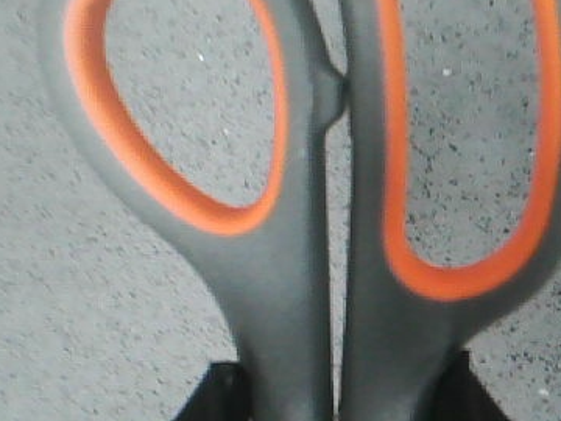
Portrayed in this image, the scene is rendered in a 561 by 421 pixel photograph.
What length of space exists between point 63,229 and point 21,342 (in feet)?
0.232

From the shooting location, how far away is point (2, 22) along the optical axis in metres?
0.419

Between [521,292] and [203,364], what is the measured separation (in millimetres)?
277

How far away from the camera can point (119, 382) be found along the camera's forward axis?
395 millimetres

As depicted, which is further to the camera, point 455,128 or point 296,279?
point 455,128

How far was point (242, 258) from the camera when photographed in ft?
0.348

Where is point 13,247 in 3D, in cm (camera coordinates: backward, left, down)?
(-42.8, 14.2, 2.0)

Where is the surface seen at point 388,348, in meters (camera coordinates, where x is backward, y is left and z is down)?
(-0.106, -0.015, 0.019)

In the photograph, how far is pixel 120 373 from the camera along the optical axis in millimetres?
394

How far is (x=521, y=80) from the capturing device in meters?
0.277

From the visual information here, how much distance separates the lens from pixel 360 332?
0.351 feet

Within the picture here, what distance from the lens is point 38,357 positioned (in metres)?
0.425

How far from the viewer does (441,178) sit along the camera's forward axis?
297mm

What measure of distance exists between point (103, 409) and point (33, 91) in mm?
167

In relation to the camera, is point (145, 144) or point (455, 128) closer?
point (145, 144)

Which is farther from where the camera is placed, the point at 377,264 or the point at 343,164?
the point at 343,164

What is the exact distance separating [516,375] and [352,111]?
0.214 m

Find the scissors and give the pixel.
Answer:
(329, 142)
